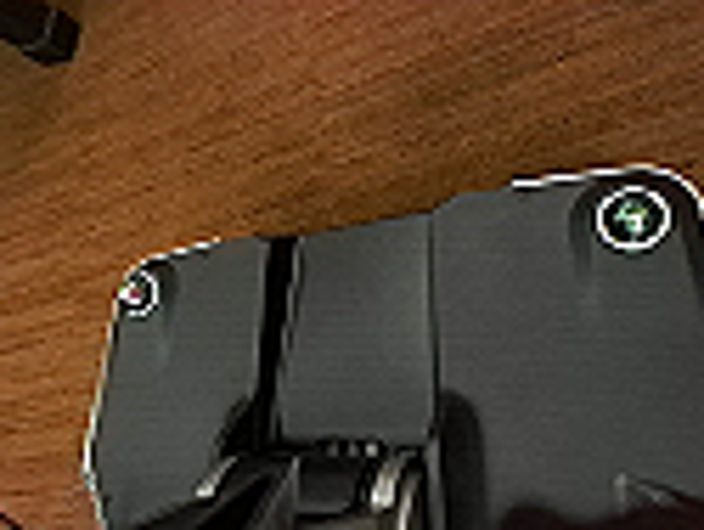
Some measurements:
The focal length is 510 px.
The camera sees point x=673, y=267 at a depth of 391 mm.
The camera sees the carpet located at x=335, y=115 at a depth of 858 mm.
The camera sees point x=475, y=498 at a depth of 395 mm.
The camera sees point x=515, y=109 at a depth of 705 mm.
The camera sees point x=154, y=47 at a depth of 1083 mm.
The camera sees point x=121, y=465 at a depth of 579 mm.
